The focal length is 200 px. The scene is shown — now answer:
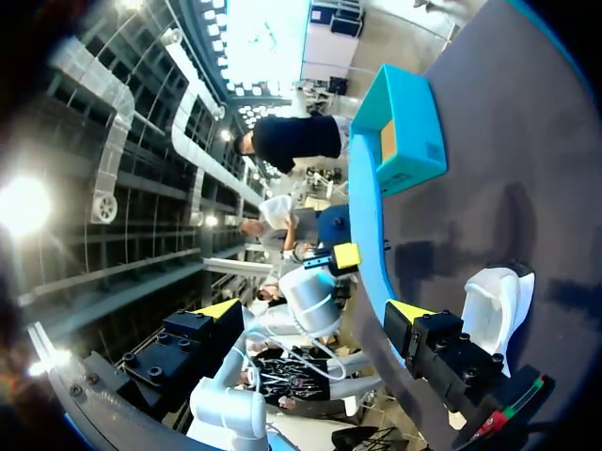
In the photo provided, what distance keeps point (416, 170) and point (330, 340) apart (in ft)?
12.867

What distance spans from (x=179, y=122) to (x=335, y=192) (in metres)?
3.938

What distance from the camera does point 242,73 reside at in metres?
1.209

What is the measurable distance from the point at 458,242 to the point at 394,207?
1.042 ft

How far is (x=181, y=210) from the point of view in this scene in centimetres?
446.2

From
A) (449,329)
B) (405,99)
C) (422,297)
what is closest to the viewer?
(449,329)

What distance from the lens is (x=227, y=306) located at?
9.4cm

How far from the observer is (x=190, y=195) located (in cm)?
462.0

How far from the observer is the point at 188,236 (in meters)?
4.934

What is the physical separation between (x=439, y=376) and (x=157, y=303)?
525.6 centimetres

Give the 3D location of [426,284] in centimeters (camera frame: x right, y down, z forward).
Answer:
(27.5, 13.1, 41.8)

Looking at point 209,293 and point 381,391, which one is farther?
point 209,293

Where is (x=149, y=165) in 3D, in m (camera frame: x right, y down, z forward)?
(-3.545, -1.402, 2.976)

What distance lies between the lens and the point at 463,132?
29.1 cm

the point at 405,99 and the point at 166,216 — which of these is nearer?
the point at 405,99

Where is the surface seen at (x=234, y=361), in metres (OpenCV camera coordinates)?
(-0.213, 0.348, 0.415)

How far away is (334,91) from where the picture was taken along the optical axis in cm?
461.1

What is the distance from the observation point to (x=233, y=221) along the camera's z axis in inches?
269.58

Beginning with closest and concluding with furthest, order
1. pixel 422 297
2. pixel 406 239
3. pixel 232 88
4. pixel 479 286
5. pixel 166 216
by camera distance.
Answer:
pixel 479 286
pixel 422 297
pixel 406 239
pixel 166 216
pixel 232 88

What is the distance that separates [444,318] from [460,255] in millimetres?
337

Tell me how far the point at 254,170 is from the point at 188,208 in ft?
9.596

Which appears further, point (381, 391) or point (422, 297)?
point (381, 391)

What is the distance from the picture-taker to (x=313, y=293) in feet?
1.406
